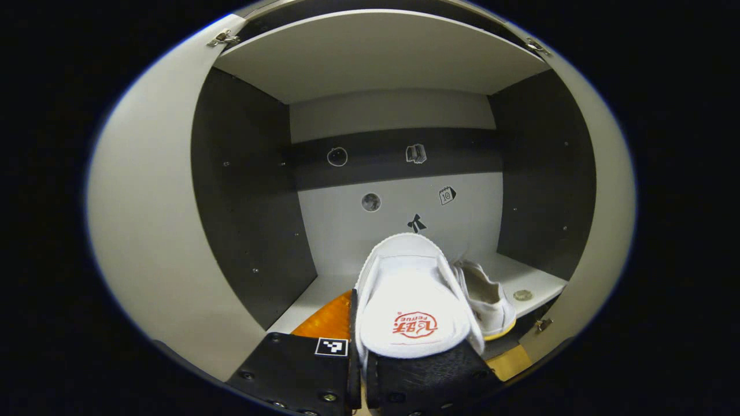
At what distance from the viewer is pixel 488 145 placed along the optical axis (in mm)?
347

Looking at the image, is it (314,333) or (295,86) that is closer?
(314,333)

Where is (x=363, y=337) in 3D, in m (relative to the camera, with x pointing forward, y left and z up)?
(0.081, 0.003, -0.082)

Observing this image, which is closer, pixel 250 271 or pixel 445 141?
pixel 250 271

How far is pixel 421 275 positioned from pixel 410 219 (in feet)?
0.833

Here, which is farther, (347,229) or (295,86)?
(347,229)

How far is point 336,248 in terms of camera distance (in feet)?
1.338

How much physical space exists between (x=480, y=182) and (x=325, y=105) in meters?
0.402

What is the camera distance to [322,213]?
1.274ft

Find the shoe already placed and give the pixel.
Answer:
(484, 295)

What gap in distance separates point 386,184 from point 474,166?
8.38 inches

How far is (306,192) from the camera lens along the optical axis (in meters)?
0.378

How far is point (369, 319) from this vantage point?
0.320 feet

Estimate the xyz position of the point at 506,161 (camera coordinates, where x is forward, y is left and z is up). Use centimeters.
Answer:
(32.9, -32.0, 13.0)

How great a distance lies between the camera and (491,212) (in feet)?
1.266

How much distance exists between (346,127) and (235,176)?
0.815 feet

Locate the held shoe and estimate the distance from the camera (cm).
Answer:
(411, 295), 12.0 cm

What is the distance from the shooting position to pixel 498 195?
1.229 feet

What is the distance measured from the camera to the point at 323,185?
0.374 meters
